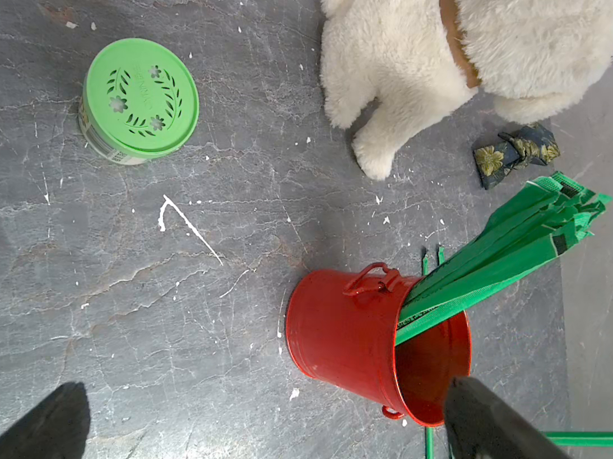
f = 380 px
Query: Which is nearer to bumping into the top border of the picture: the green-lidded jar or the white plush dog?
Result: The white plush dog.
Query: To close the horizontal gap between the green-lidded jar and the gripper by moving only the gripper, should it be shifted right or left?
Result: Left.
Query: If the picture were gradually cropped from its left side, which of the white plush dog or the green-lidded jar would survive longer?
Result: The white plush dog.
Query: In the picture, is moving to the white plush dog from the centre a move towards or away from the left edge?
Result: Away from.
